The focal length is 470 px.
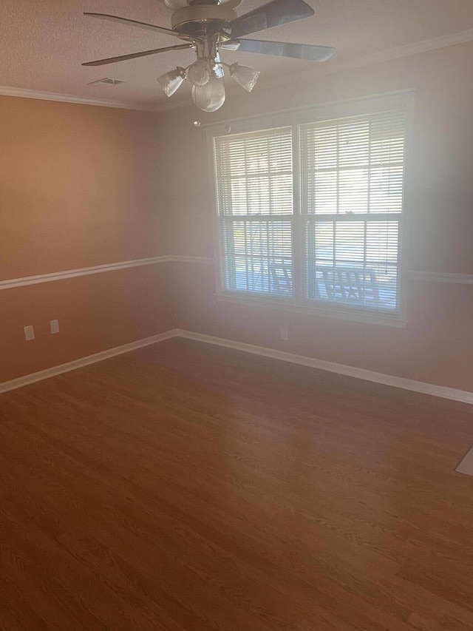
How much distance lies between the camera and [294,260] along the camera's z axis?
409 cm

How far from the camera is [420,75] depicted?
3.12 metres

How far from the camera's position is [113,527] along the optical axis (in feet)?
7.48

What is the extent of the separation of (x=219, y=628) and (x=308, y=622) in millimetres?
326

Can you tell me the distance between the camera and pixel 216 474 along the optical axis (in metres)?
2.66

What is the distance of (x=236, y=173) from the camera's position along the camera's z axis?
14.1 ft

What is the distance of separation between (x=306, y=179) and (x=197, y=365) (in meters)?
1.88

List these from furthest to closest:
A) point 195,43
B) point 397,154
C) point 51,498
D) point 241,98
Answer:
point 241,98, point 397,154, point 51,498, point 195,43

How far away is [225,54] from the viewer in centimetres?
292

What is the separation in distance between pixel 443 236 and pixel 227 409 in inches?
76.0

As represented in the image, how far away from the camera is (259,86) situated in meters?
3.91

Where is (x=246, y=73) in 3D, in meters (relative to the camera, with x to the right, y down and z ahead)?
(0.05, -1.09, 2.14)

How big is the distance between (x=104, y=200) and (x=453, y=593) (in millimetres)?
3961

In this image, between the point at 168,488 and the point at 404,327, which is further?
the point at 404,327

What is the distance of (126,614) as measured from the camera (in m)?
1.80

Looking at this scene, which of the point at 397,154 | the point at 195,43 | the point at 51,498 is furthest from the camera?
the point at 397,154

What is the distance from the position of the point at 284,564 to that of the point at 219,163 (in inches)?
136

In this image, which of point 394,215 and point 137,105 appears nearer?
point 394,215

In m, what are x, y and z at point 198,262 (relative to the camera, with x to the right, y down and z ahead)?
(-0.39, -0.53, 4.83)

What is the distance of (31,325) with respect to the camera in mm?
4031

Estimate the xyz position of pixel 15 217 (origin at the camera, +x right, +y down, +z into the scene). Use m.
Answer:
(-1.77, -0.78, 3.81)

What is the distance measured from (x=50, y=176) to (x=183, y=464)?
2.71 metres

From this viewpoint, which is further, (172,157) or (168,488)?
(172,157)
